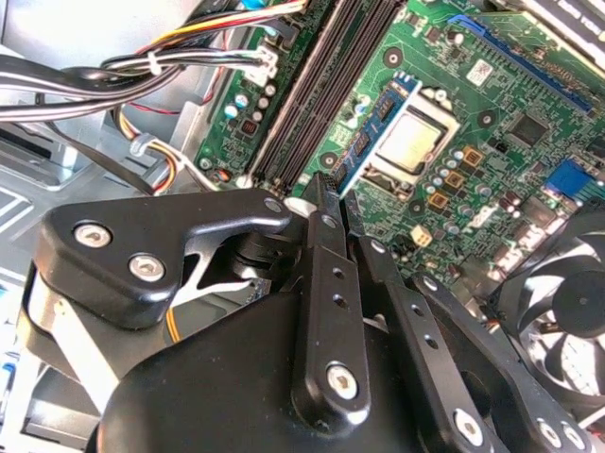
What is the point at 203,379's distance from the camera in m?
0.061

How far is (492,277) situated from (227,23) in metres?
0.249

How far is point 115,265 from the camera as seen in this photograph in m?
0.070

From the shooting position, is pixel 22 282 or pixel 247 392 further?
pixel 22 282

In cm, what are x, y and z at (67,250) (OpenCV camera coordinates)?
(-4.3, 0.5, 6.7)

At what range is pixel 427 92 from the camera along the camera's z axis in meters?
0.234

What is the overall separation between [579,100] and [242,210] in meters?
0.238

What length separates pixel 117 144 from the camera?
0.826 feet

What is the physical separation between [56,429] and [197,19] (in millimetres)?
216

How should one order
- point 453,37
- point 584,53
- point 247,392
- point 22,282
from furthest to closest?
1. point 453,37
2. point 584,53
3. point 22,282
4. point 247,392

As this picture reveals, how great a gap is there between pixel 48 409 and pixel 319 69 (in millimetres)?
242

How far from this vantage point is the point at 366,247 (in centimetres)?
12.6

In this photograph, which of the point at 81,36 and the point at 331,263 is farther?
the point at 81,36

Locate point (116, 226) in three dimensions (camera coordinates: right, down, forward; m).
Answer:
(-0.039, 0.001, 0.078)

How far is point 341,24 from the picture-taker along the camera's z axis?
212 mm

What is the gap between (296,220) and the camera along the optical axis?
0.127m

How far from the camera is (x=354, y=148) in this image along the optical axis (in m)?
0.171

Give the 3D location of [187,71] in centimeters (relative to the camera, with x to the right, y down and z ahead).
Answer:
(-7.5, -10.0, 24.5)

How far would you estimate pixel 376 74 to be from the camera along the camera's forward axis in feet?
0.759

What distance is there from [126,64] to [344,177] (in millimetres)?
115

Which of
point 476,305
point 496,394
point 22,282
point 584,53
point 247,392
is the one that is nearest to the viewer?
point 247,392

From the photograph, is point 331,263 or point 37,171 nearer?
point 331,263

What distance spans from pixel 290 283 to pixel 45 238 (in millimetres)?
58
